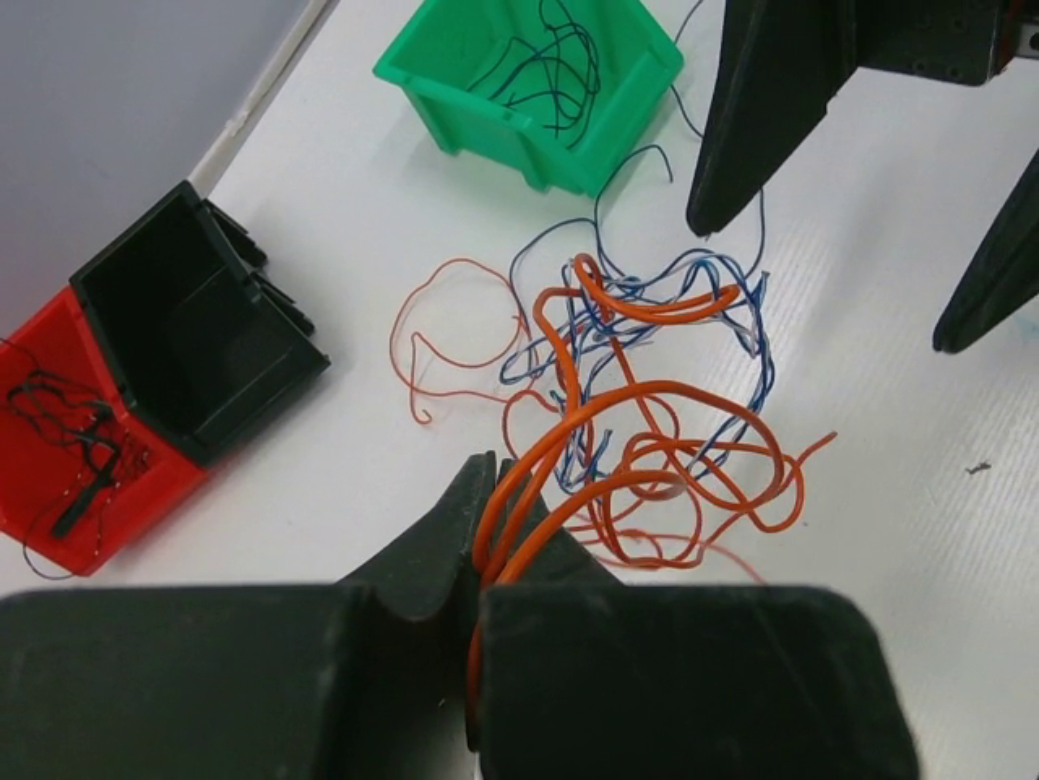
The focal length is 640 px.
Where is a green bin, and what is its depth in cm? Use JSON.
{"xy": [456, 41], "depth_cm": 48.4}
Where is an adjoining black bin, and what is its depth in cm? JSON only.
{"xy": [206, 348], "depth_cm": 51.5}
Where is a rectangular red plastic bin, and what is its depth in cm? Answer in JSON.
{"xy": [38, 470], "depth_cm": 46.6}
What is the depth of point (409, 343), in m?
0.464
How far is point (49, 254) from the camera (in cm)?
53.1
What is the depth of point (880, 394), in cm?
35.9
